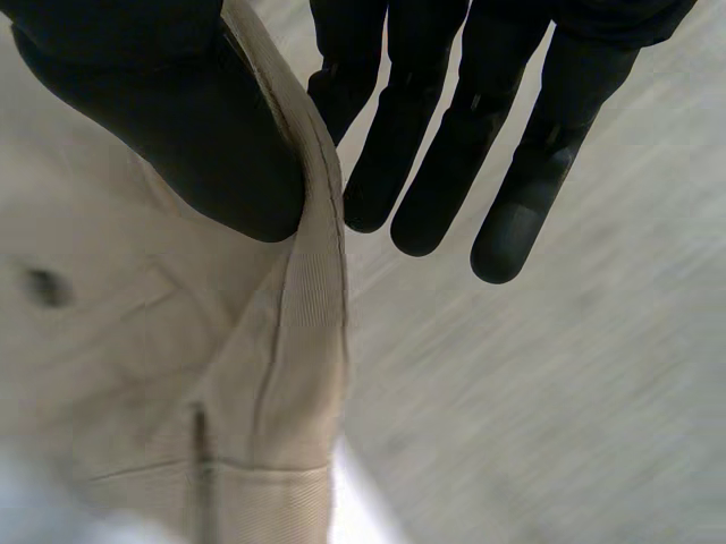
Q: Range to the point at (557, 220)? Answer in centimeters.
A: Looks like 59.7 centimeters.
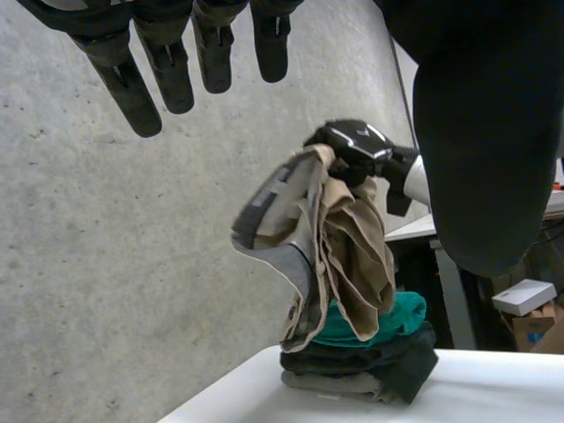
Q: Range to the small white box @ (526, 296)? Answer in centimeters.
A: Looks like 158.4 centimeters.
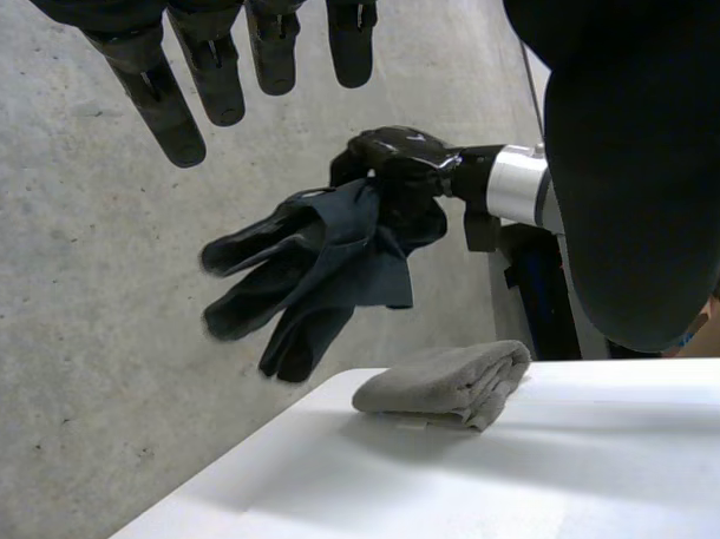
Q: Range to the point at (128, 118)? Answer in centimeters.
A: Looks like 72.0 centimeters.
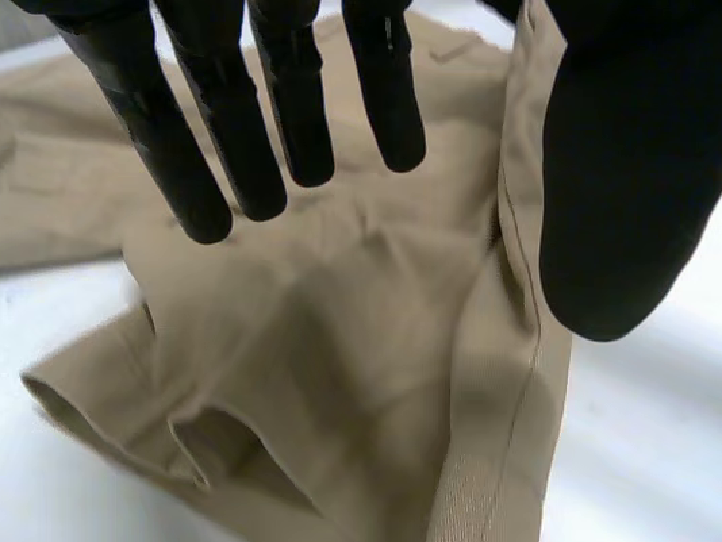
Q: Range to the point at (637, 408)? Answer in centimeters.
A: Looks like 25.2 centimeters.
